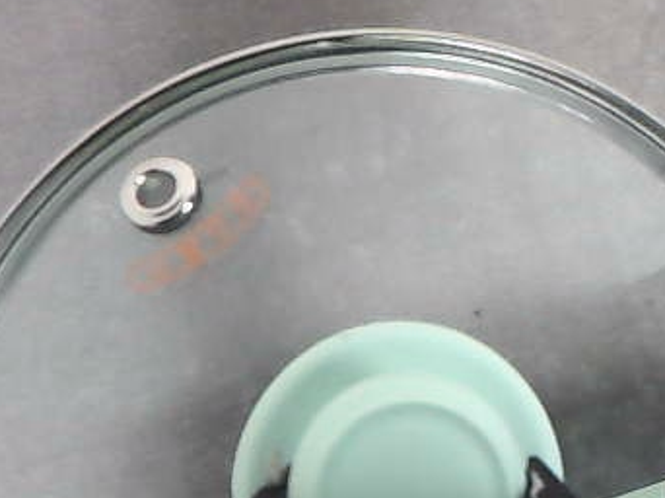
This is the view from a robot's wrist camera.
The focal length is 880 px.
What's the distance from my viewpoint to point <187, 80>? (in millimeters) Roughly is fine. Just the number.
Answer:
160
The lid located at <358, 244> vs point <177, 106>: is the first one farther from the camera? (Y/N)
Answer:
Y
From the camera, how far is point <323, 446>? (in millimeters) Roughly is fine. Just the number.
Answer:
106
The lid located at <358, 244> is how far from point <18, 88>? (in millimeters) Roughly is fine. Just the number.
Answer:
164
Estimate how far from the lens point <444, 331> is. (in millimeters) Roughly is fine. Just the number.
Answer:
116
